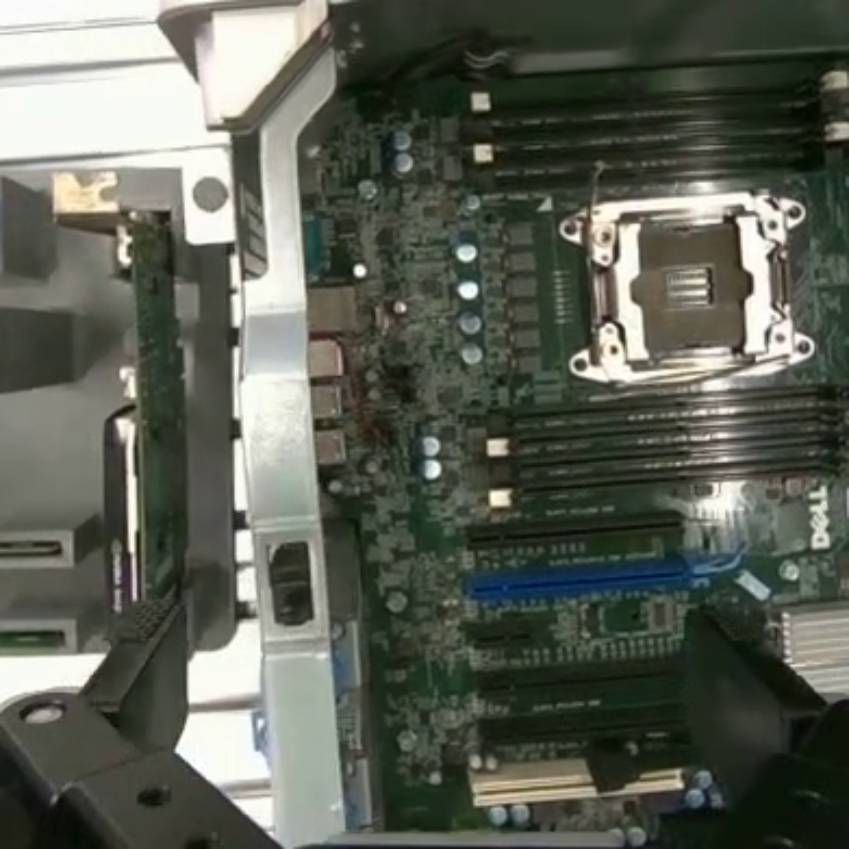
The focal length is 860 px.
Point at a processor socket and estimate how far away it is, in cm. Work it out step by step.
Location: (691, 283)
Edges: (591, 294), (786, 282)
Span in pixels = sqrt((786 - 591)^2 + (294 - 282)^2) = 195 px
Actual span: about 8.1 cm
Distance from the camera = focal length * actual span / span in pixels = 860 * 8.1 / 195 = 35.7 cm
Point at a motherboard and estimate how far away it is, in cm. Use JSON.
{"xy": [667, 344], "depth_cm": 35.1}
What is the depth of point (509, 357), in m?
0.35
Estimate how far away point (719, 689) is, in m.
0.13
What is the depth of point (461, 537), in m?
0.35
